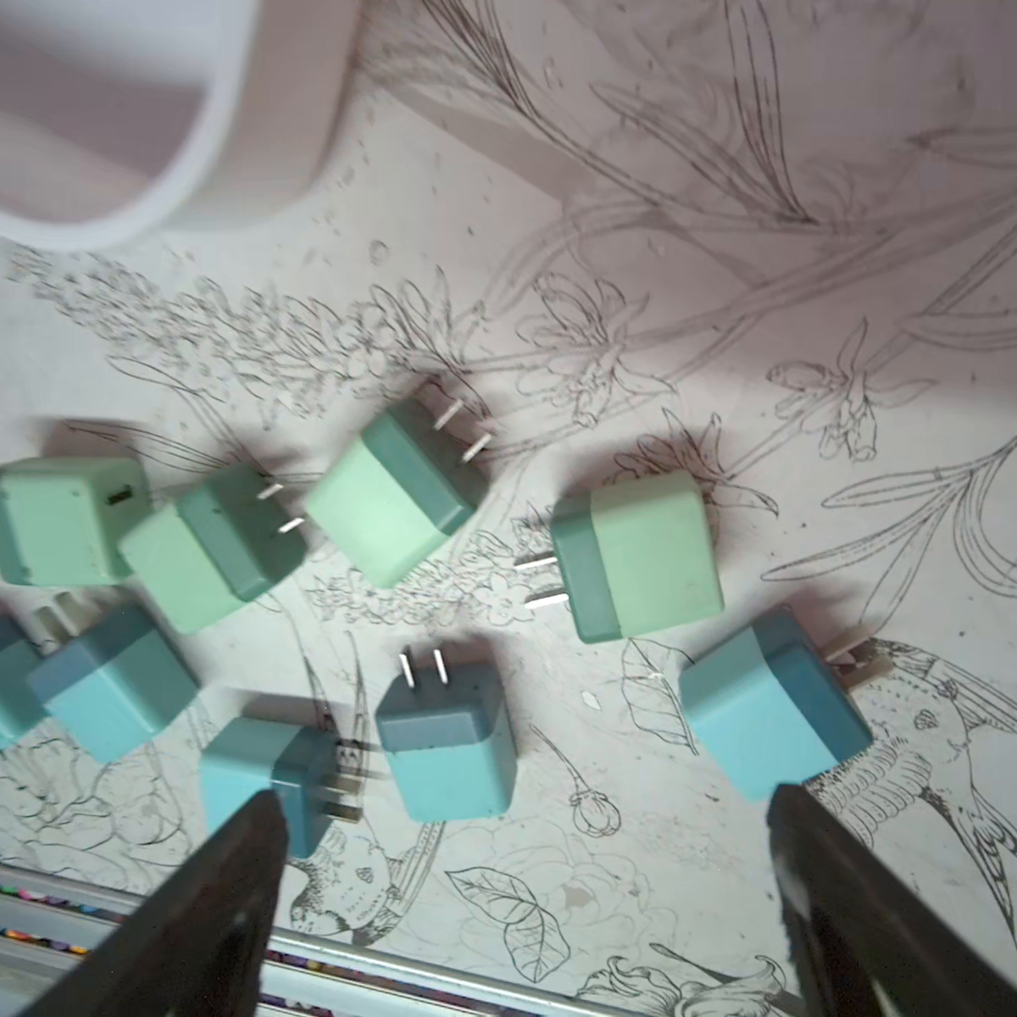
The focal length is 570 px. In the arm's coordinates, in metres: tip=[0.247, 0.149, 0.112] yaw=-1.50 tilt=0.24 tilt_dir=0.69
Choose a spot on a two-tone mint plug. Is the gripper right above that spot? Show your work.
Two-tone mint plug: pixel (634, 556)
Where the gripper would land: (571, 596)
Gap right in the image ≈ 0.018 m
Gap up in the image ≈ 0.014 m
Image right, in the arm's axes = (cos(yaw), sin(yaw)) = (cos(-1.50), sin(-1.50)) = (0.071, -0.997)
Image up, in the arm's axes = (-sin(yaw), cos(yaw)) = (0.997, 0.071)
Move = gap right · image right + gap up · image up = 0.018 · (0.071, -0.997) + 0.014 · (0.997, 0.071) = (0.015, -0.017) m
Goal = tip + move = (0.247, 0.149) + (0.015, -0.017) = (0.262, 0.132) m
Distance to move = √(0.015² + (-0.017)²) = 0.023 m
Lined up (within 0.02 m)? 0.023 ≥ 0.02, so no
